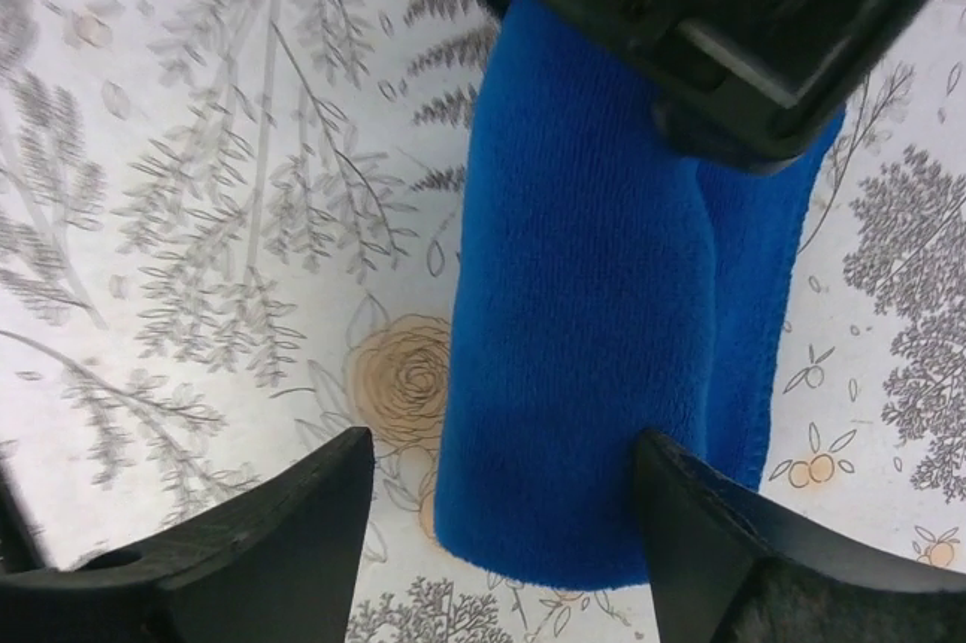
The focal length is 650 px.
Input: Gripper needs to go left or right to reach the blue cloth near (618, 302)?
1) left
2) right
Output: 2
Input: Still short of the blue cloth near (618, 302) after the jaws advance 3 centimeters straight ahead?
1) Yes
2) No
Output: 2
